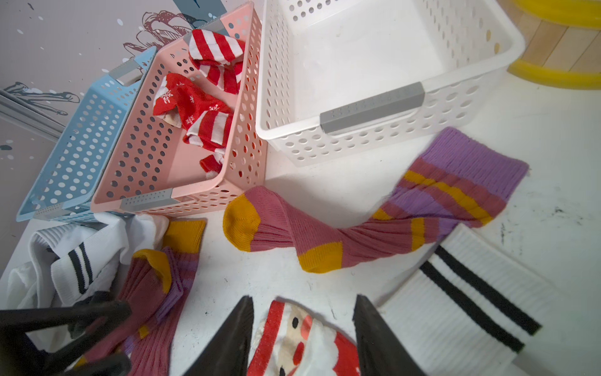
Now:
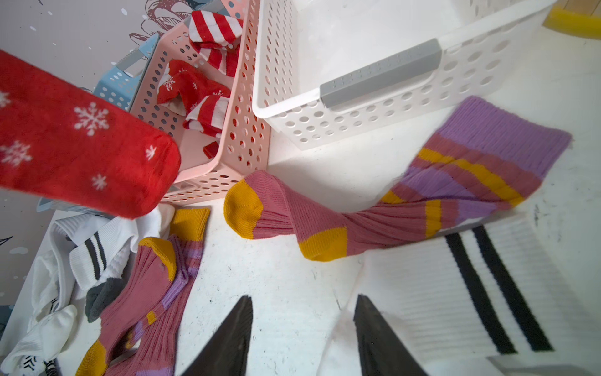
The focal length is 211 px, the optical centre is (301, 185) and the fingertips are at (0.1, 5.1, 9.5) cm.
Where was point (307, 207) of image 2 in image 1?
[306, 222]
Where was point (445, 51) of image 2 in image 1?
[427, 93]
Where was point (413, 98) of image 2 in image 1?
[400, 127]
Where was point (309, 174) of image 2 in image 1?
[305, 190]
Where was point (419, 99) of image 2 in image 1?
[405, 128]
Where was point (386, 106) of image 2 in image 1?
[376, 132]
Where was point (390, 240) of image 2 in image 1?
[381, 253]
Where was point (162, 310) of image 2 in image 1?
[155, 323]
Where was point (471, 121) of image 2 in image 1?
[449, 148]
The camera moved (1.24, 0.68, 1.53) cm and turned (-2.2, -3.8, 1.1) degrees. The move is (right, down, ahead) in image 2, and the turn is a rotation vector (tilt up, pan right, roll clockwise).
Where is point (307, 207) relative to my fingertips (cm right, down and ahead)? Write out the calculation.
Match in image 1: (306, 222)
Lens distortion: small
Corrected for the turn = (306, 222) rotated by (2.2, 3.8, -1.1) degrees = (321, 214)
Shift in x = 321 - 307 = 14 px
Pixels from centre = 321 - 301 = 20 px
Depth = (focal length * move right - pixels from centre * move ahead) / shift = (211 * 1.24 - 20 * 1.53) / 14 = (261.64 - 30.6) / 14 = 231.04 / 14 = 16.5 cm
Right of the camera = (x - centre x) * depth / focal length = (307 - 301) * 16.5 / 211 = 0.5 cm
Down from the camera = (y - centre y) * depth / focal length = (207 - 185) * 16.5 / 211 = 1.7 cm
Offset = (right, down, depth) - fingertips = (0.5, 1.7, 16.5) - (0.1, 5.1, 9.5) = (0.4, -3.4, 7.0) cm
If I closed now, would that point be between the fingertips? no
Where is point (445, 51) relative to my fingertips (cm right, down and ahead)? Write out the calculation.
Match in image 1: (427, 93)
Lens distortion: small
Corrected for the turn = (427, 93) rotated by (2.2, 3.8, -1.1) degrees = (447, 76)
Shift in y = 76 - 51 = 25 px
Pixels from centre = 76 - 185 = -109 px
Depth = (focal length * move down - pixels from centre * move ahead) / shift = (211 * 0.68 - (-109) * 1.53) / 25 = (143.48 - (-166.77)) / 25 = 310.25 / 25 = 12.4 cm
Right of the camera ≈ 8.5 cm
Down from the camera ≈ -7.4 cm
Offset = (right, down, depth) - fingertips = (8.5, -7.4, 12.4) - (0.1, 5.1, 9.5) = (8.4, -12.5, 2.9) cm
If I closed now, would that point be between the fingertips? no
